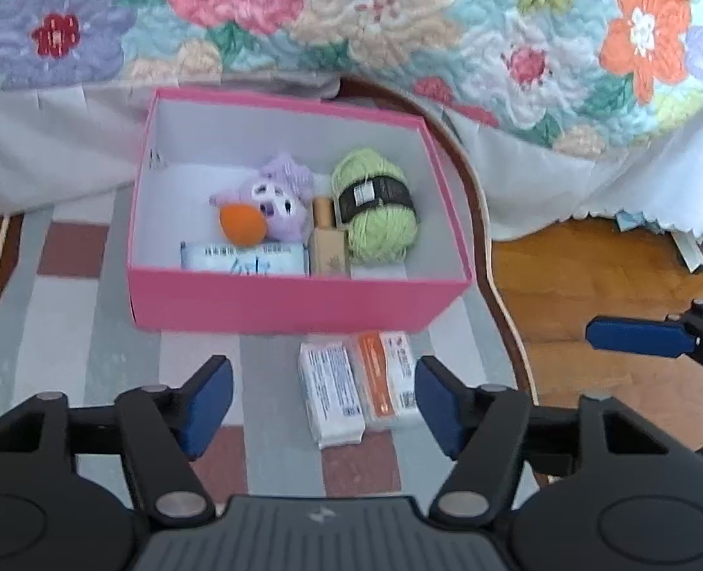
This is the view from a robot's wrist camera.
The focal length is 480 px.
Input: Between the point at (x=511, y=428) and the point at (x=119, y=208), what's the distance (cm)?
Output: Looks like 47.6cm.
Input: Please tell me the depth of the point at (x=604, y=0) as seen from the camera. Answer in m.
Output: Roughly 0.351m.
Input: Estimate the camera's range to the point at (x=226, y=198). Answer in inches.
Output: 17.9in, roughly.
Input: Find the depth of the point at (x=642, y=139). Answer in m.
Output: 0.479m.
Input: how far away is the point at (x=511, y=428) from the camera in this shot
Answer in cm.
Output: Around 8.6cm.
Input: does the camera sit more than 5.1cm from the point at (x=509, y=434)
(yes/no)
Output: yes
